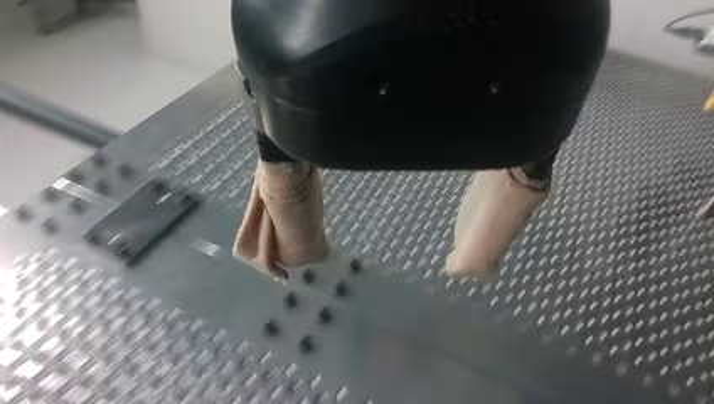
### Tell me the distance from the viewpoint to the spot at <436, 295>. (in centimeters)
Estimated at 43.2 cm.

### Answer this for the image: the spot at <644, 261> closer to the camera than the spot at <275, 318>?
Nope

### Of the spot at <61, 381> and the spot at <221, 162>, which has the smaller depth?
The closer one is the spot at <61, 381>.

